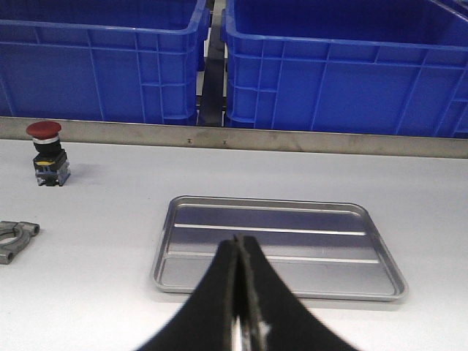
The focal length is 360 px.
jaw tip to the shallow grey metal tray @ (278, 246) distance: 265 mm
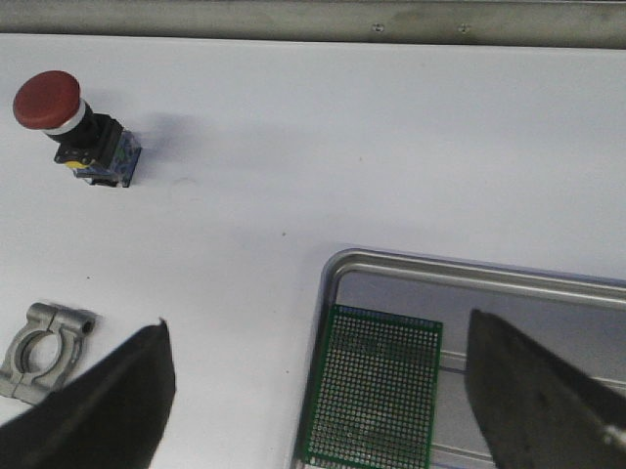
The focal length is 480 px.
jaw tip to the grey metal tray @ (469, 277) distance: 164 mm
